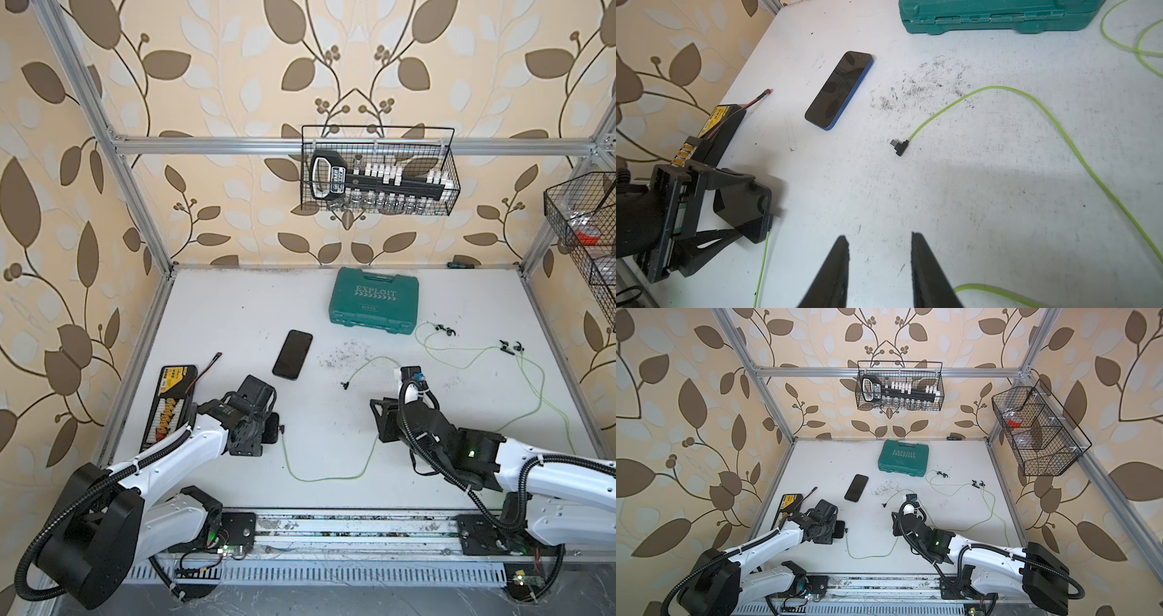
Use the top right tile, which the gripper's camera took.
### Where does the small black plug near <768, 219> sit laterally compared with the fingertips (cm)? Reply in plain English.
With respect to the gripper tips, the lateral displacement of the small black plug near <768, 219> is 15.3 centimetres left.

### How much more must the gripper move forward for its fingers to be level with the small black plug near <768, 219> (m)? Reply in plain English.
Depth-wise, along the approach, the small black plug near <768, 219> lies in front of the fingers by 0.143 metres.

